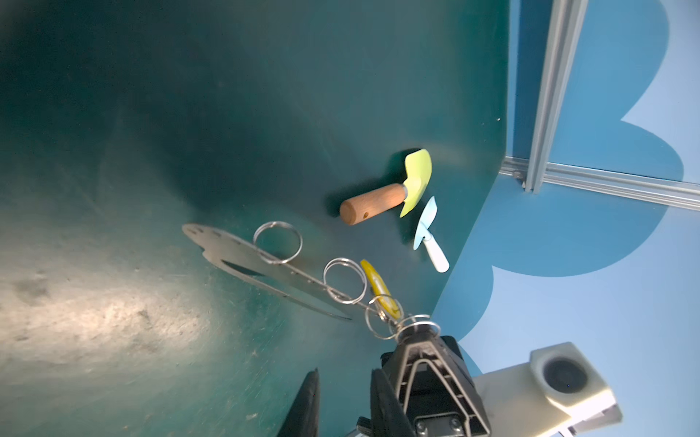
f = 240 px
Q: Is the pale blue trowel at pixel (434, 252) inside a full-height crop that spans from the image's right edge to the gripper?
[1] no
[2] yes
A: 2
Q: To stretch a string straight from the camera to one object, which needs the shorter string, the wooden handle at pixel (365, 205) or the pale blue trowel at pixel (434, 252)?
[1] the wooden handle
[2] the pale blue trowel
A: 1
